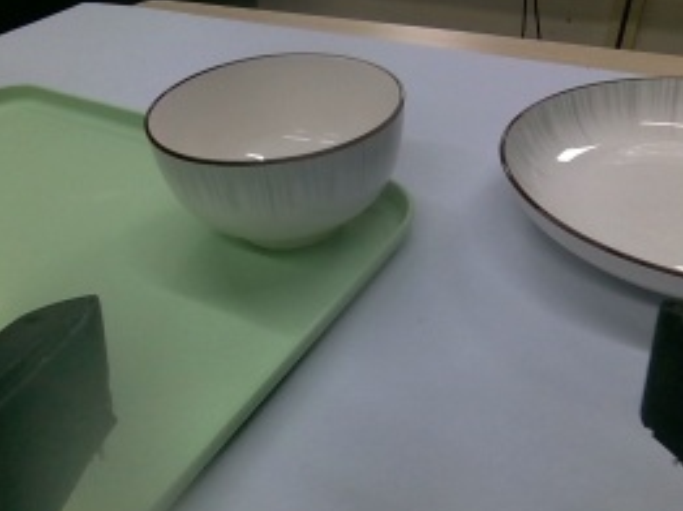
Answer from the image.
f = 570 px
Q: will need to grip the bowl seen at (x=272, y=129), how wide is it
A: It's about 10.0 cm across.
Q: I'd like the distance from the camera to the bowl seen at (x=272, y=129).
A: Close to 30.1 cm.
